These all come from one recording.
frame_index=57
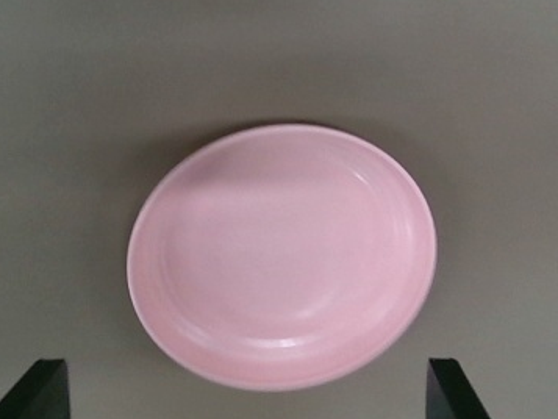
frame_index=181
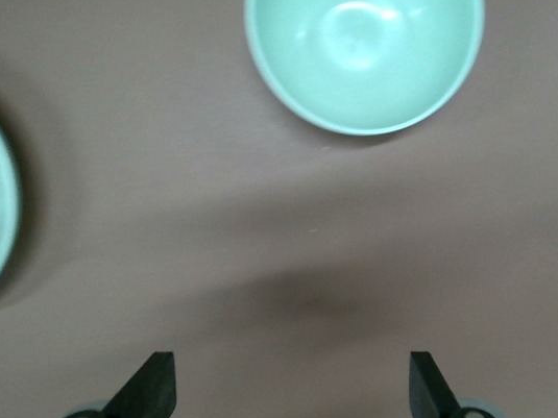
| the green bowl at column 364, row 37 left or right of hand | right |
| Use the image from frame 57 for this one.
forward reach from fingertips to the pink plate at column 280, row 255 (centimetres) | 24.1 |
